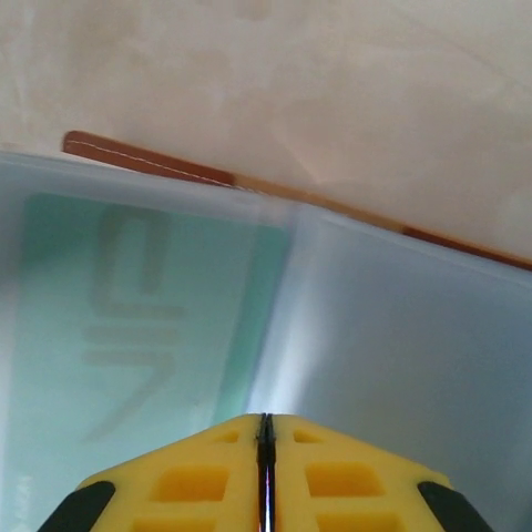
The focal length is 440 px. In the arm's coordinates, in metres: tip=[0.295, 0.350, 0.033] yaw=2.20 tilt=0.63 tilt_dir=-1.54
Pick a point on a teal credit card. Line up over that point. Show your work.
Teal credit card: pixel (144, 304)
Where the gripper would land: (310, 401)
Offset right in the image: about -0.020 m
Offset up in the image: about 0.029 m
Image right, in the arm's axes = (cos(yaw), sin(yaw)) = (cos(2.20), sin(2.20)) = (-0.589, 0.808)
Image up, in the arm's axes = (-sin(yaw), cos(yaw)) = (-0.808, -0.589)
Move = offset right * image right + offset up * image up = -0.020 * (-0.589, 0.808) + 0.029 * (-0.808, -0.589) = (-0.012, -0.033) m
Goal = tip + move = (0.295, 0.350) + (-0.012, -0.033) = (0.283, 0.317) m
Length of the move = sqrt((-0.012)^2 + (-0.033)^2) = 0.035 m
Already lined up (within 0.02 m)? 0.035 >= 0.02, so no
